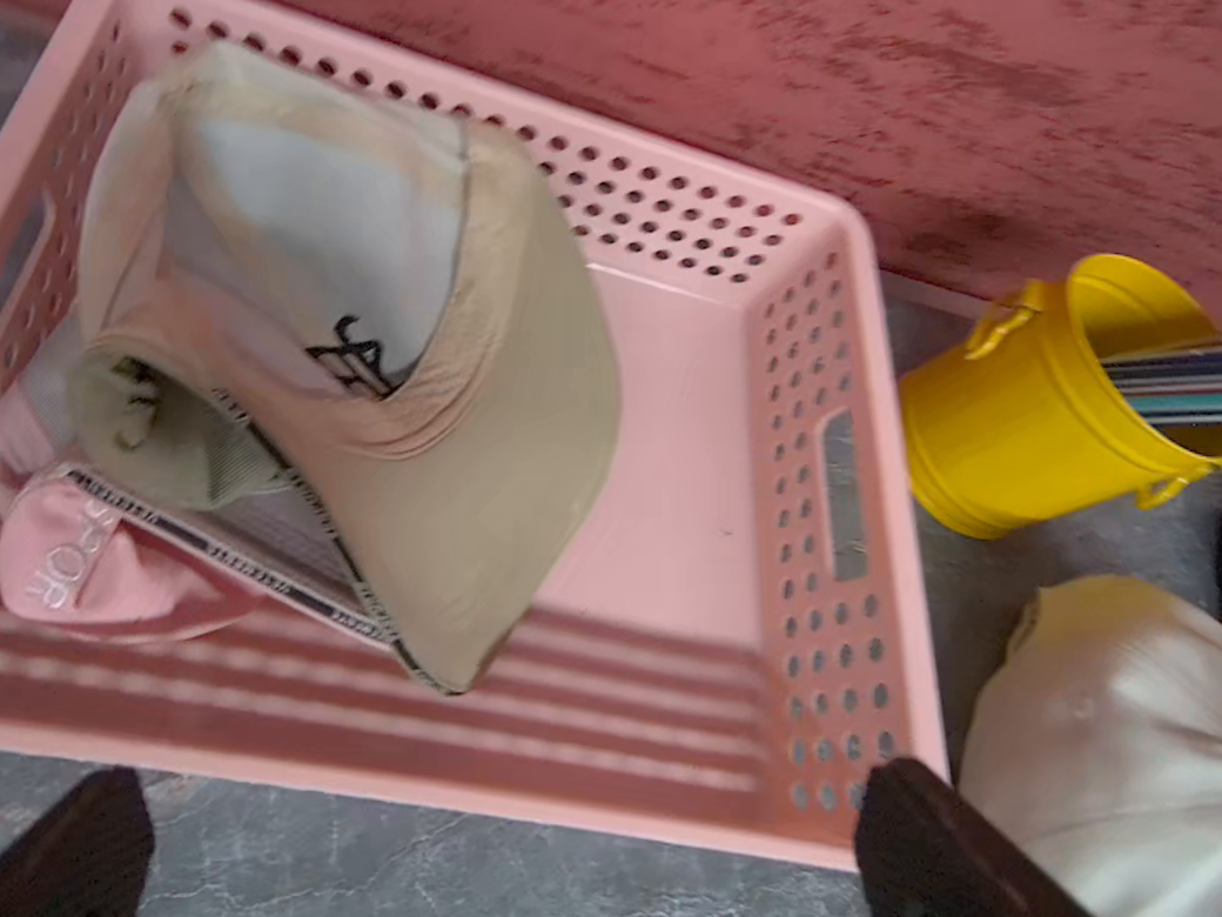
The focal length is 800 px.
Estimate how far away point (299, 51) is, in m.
0.33
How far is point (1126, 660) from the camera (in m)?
0.30
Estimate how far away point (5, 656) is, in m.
0.26
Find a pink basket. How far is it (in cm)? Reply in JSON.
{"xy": [704, 684], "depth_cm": 33.3}
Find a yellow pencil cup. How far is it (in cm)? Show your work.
Location: (1025, 439)
Edge pixels: (1019, 294), (1100, 501)
Span in pixels = √((1100 − 1019)² + (501 − 294)²) = 222 px
Real span ≈ 9.3 cm
Depth = focal length × real span / span in pixels = 800 × 9.3 / 222 = 33.5 cm
